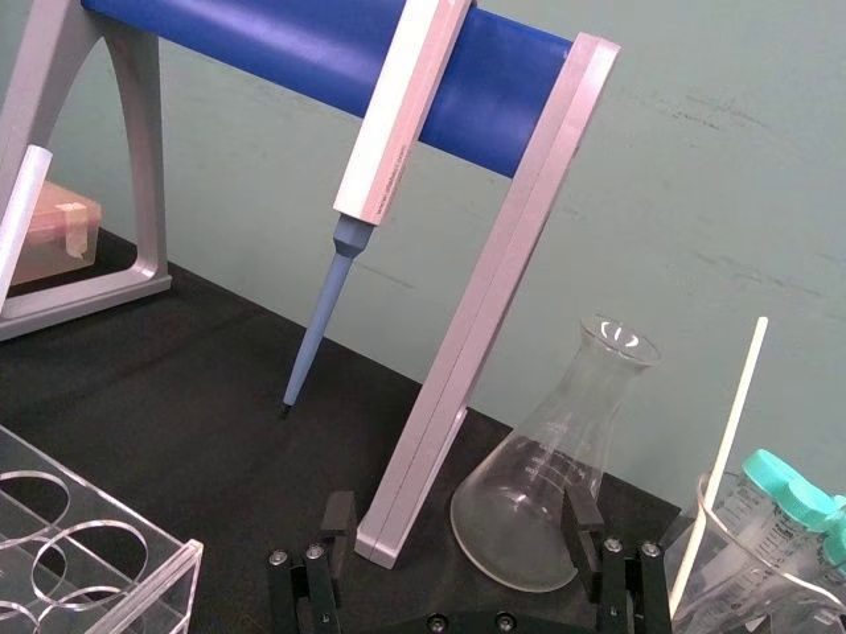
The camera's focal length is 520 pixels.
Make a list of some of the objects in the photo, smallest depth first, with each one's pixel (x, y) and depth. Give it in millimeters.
- glass beaker: [754, 587]; 238 mm
- glass beaker: [769, 507]; 253 mm
- pipette stand: [438, 414]; 259 mm
- glass beaker: [506, 514]; 277 mm
- pipette stand: [58, 36]; 279 mm

